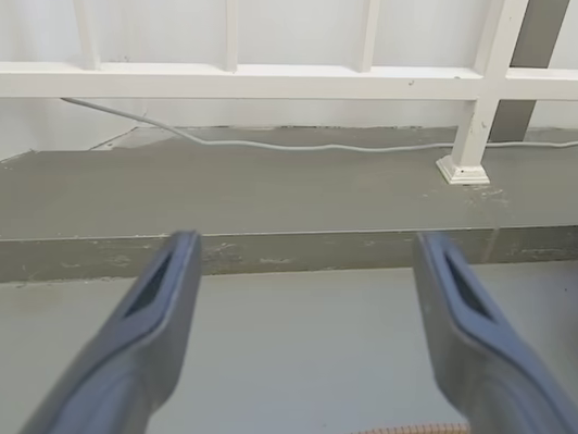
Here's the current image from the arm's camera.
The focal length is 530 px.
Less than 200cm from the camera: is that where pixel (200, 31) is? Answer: yes
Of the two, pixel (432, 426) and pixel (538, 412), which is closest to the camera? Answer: pixel (538, 412)
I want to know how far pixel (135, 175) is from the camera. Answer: around 83.5cm
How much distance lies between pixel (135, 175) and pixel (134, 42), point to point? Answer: around 25.9cm
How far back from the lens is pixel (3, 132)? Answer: around 83.4cm
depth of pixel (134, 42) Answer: around 92.7cm
